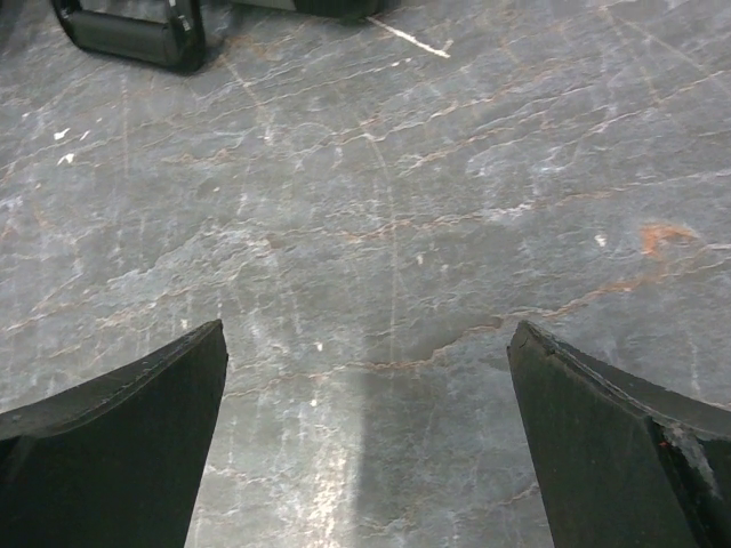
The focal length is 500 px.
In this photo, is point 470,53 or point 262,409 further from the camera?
point 470,53

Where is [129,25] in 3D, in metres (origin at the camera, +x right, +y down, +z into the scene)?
(-0.143, -0.151, 0.300)

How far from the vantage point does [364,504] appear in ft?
0.608

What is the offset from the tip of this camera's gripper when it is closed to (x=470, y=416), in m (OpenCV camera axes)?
(0.039, 0.036, 0.035)

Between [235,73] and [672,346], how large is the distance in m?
0.265

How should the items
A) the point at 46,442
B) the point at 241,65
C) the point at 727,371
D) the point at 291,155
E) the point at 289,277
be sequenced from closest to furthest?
the point at 46,442 < the point at 727,371 < the point at 289,277 < the point at 291,155 < the point at 241,65

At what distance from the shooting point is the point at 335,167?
0.805 ft

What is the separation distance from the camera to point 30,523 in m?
0.065

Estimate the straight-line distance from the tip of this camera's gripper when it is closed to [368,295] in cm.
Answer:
6.6

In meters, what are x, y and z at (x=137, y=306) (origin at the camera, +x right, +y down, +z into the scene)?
(-0.117, 0.017, 0.253)

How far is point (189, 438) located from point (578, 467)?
87 millimetres

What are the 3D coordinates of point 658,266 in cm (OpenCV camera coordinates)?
(11.0, -0.3, 18.3)

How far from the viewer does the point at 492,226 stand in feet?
0.685

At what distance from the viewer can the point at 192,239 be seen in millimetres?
258

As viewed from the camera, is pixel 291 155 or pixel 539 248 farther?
pixel 291 155

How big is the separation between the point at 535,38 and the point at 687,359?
16.1 cm

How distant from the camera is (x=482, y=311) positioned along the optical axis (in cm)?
19.7

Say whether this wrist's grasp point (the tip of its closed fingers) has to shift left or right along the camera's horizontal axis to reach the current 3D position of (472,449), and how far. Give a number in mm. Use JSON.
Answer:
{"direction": "right", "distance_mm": 39}

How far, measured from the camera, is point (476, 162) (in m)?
0.222

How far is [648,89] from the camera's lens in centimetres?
20.9

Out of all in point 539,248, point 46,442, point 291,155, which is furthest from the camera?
point 291,155

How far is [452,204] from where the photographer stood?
218mm

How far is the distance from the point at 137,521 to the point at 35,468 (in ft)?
0.113

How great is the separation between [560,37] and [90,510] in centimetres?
25.4

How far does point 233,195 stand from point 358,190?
0.228ft

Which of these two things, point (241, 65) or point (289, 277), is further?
point (241, 65)

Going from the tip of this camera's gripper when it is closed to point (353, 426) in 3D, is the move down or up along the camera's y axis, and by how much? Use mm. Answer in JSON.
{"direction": "down", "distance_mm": 44}
